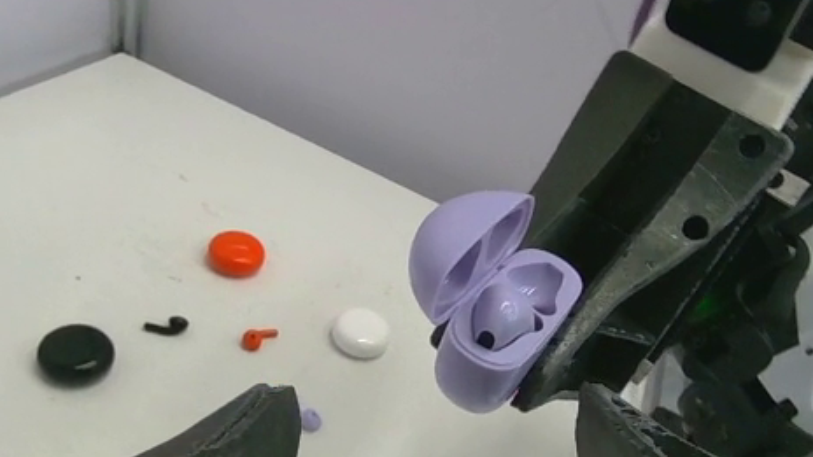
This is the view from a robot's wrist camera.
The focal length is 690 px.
How deep is the red earbud at pixel (x=258, y=338) relative to the fingertips, in the gripper's pointing direction?
[1] 0.13 meters
[2] 0.09 meters
[3] 0.25 meters
[4] 0.18 meters
Answer: 3
How far ahead of the fingertips, along the gripper's axis, is the black earbud at pixel (x=172, y=326)?
[1] 0.17 meters
[2] 0.37 meters
[3] 0.25 meters
Answer: 3
What forward distance along the tool axis separates the fingertips from the white case at pixel (x=360, y=335)?
[1] 0.58 meters
[2] 0.13 meters
[3] 0.27 meters
Answer: 3
Is the open lavender charging case at pixel (x=501, y=319) located on the left relative to the gripper in this image?
[1] Yes
[2] No
Answer: 2
The white case at pixel (x=360, y=335), relative to the gripper: left side or right side?
[1] right
[2] left
Answer: 2
Side of the red earbud at pixel (x=258, y=338) with respect to the end effector: left or right?
[1] left
[2] right
Answer: 1
